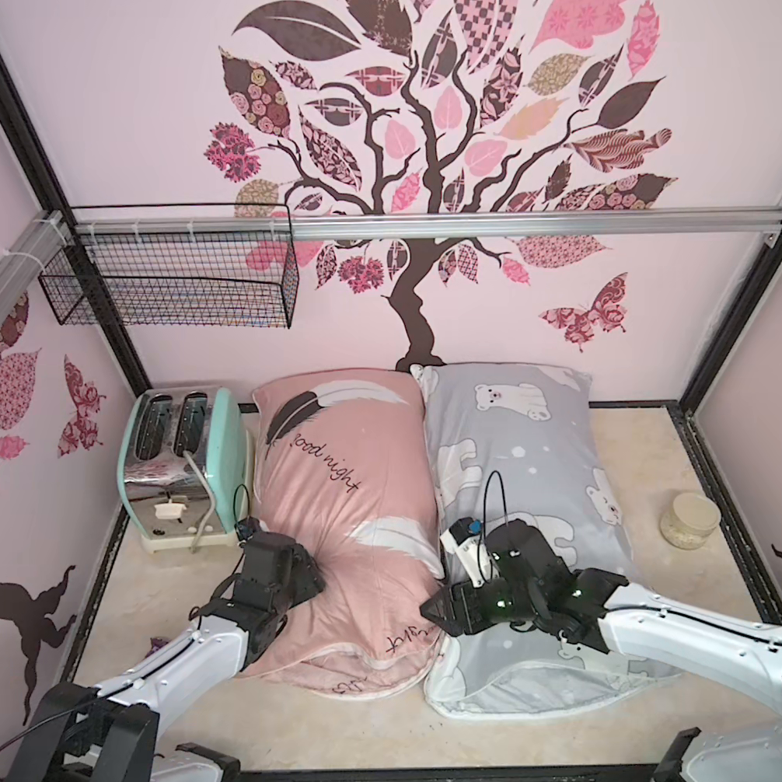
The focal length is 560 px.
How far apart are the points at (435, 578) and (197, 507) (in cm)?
40.8
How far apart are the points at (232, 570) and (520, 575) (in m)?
0.357
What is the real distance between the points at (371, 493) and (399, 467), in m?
0.076
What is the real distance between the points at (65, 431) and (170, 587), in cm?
32.0
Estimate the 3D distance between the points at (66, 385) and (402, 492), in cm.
60.4
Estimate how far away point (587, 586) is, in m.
0.630
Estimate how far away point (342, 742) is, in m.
0.810
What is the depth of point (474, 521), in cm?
76.7
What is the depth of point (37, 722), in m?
0.436
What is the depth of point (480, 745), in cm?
80.5
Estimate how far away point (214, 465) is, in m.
0.913
